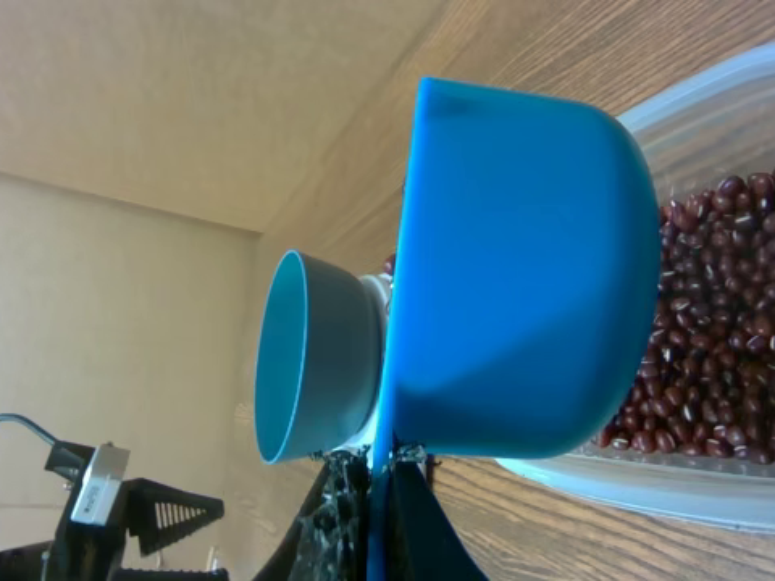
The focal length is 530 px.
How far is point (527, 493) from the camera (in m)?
0.28
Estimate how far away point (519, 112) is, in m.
0.10
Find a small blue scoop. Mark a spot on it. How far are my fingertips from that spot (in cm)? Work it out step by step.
Where the fingertips would meet: pixel (383, 480), depth: about 9.5 cm
Small blue scoop: pixel (527, 281), depth: about 9.3 cm
Forward = object depth - fingertip depth = 9.3 - 9.5 = -0.2 cm
Right of the fingertips: about 2.5 cm
Down from the fingertips: about -3.6 cm
Total distance = sqrt(forward^2 + right^2 + down^2) = sqrt((-0.2)^2 + 2.5^2 + (-3.6)^2) = 4.4 cm
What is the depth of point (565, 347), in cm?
9.2
